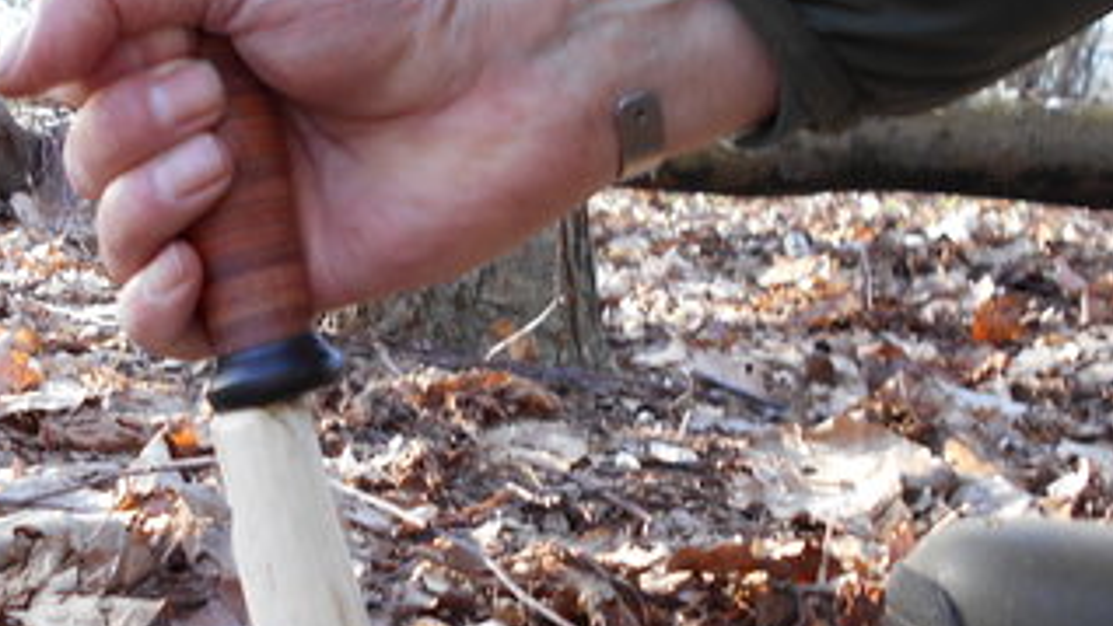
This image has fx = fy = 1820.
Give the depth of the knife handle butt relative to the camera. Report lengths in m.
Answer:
Around 0.407 m.
